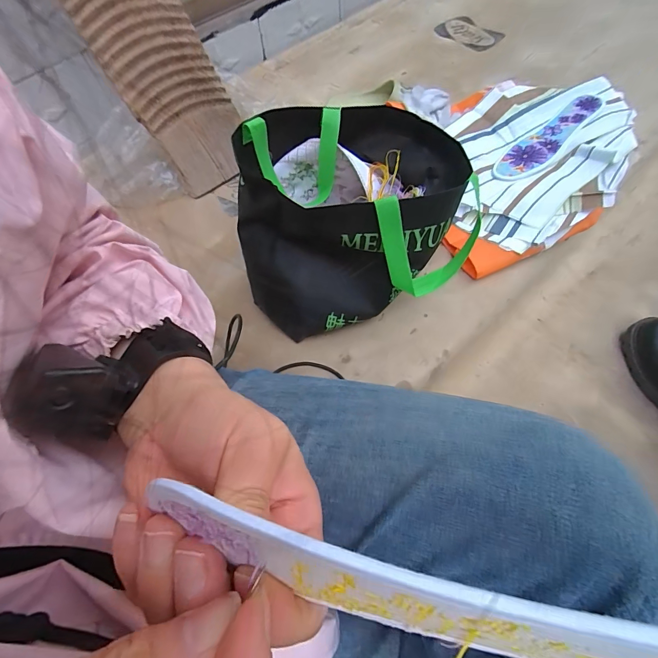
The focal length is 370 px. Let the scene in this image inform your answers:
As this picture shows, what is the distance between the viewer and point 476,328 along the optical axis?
54.1 cm

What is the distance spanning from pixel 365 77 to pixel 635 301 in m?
0.792

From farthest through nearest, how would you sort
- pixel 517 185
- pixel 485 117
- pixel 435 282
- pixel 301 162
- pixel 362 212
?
pixel 485 117 > pixel 517 185 > pixel 301 162 > pixel 435 282 > pixel 362 212

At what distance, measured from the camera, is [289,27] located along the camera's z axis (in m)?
0.960

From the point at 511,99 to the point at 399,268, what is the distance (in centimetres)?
51.7

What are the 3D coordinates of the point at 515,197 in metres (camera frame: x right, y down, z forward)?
(0.305, -0.215, 0.600)

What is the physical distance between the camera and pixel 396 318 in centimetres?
55.4

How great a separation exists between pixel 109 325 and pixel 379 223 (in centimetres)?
28.1

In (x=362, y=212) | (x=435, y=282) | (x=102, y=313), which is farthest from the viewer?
(x=435, y=282)

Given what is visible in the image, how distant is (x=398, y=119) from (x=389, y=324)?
28.4 centimetres

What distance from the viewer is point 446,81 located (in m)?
0.858

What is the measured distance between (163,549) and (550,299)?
734mm

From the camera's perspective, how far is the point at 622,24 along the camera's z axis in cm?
92.5

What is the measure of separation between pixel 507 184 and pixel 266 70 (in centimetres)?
66.1

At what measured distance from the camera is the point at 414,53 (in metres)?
0.884

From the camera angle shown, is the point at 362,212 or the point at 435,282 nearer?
the point at 362,212

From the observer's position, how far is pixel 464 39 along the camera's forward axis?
944 mm

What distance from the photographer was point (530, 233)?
22.53 inches

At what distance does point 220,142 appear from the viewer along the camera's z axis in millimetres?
677

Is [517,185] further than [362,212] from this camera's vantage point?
Yes

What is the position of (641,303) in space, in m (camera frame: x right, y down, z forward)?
(0.558, -0.046, 0.656)

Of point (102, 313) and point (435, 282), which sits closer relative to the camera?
point (102, 313)

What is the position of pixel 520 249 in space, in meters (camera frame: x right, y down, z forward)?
(0.295, -0.123, 0.567)
